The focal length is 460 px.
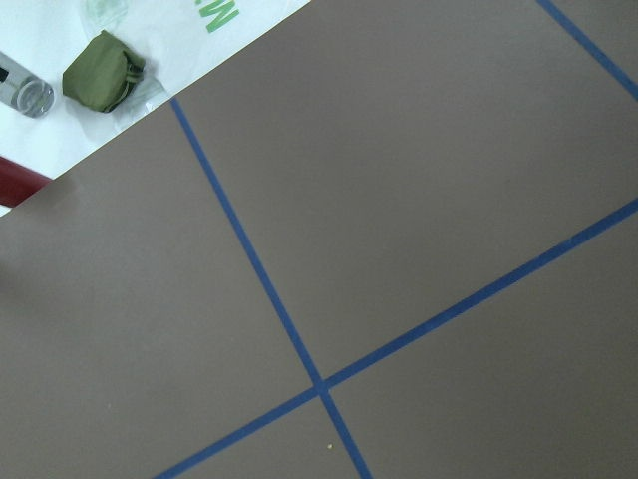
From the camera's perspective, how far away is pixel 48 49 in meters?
0.82

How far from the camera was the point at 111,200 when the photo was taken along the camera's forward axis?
57.2 cm

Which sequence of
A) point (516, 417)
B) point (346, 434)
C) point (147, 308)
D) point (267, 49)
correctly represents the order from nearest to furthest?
1. point (516, 417)
2. point (346, 434)
3. point (147, 308)
4. point (267, 49)

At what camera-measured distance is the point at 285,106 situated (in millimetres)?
535

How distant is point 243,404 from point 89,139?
20.06 inches

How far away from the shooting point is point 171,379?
1.614ft

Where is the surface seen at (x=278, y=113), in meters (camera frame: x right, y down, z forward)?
(-0.047, -0.149, 0.536)

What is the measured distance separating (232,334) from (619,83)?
17.78 inches

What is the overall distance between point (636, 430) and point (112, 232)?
564mm

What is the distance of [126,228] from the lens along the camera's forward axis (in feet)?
1.82

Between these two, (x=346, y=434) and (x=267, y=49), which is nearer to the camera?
(x=346, y=434)

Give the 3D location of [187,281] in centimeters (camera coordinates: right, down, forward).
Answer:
(-14.6, 4.4, 51.5)

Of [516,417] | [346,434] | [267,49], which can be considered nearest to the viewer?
[516,417]

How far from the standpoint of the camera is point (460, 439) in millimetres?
402

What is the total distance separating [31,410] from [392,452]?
413 millimetres

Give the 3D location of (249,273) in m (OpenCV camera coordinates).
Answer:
(-0.075, 0.034, 0.497)

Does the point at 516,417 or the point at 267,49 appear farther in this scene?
the point at 267,49

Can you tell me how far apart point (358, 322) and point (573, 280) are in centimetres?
19.6

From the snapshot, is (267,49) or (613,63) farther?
(267,49)

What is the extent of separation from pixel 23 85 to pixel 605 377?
34.08 inches

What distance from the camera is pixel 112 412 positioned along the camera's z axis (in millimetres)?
502

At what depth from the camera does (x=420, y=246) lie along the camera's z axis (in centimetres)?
45.2

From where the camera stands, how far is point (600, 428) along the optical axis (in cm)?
37.6
